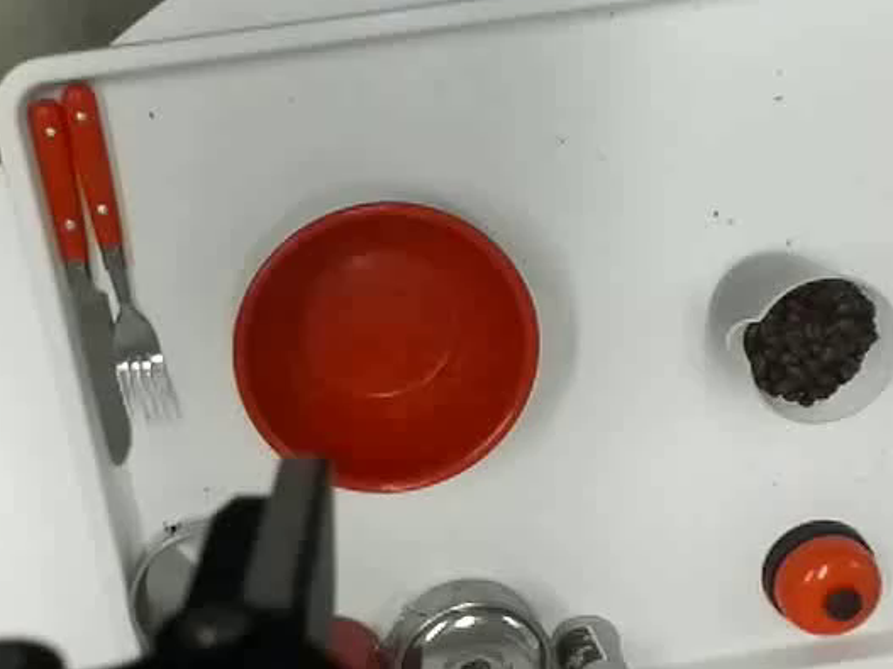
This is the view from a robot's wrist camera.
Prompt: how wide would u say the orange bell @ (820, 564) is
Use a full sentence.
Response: From the image, the width of the orange bell @ (820, 564) is estimated at 7 centimeters.

